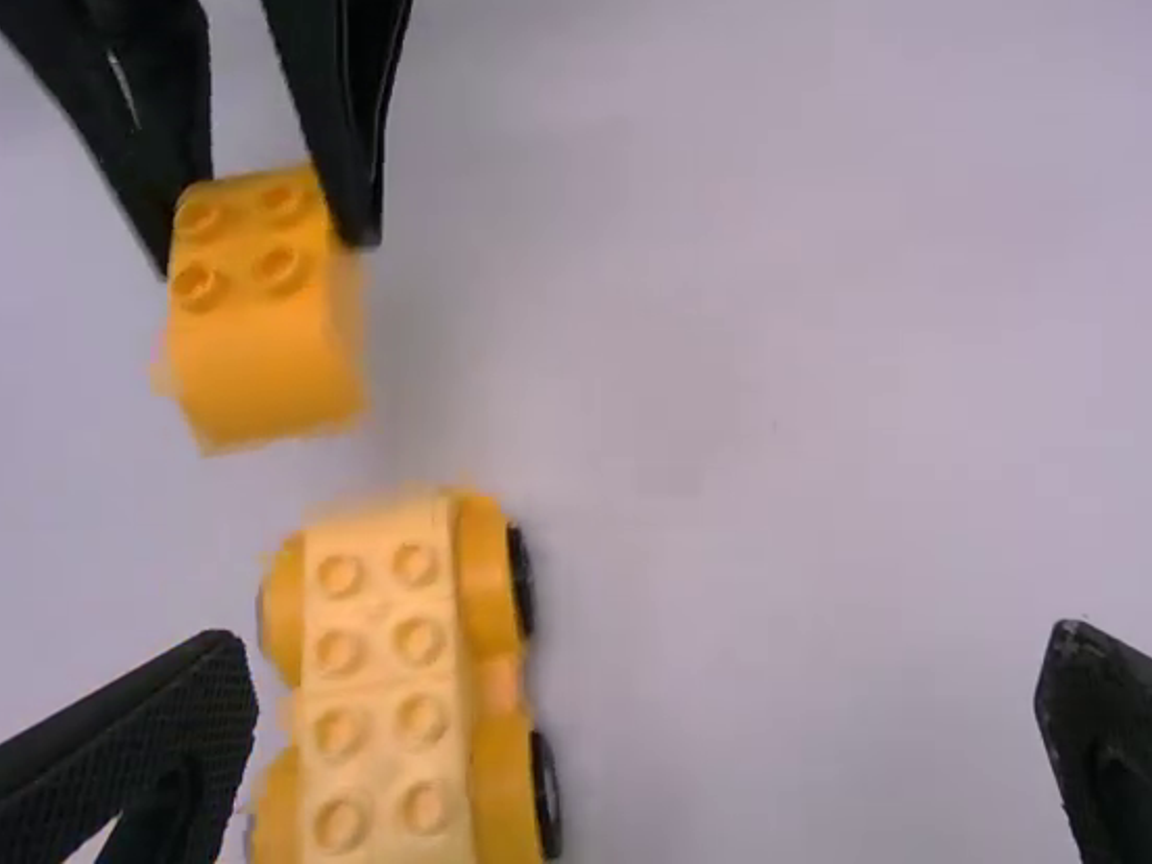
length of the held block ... 5.4 centimetres
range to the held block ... 15.2 centimetres
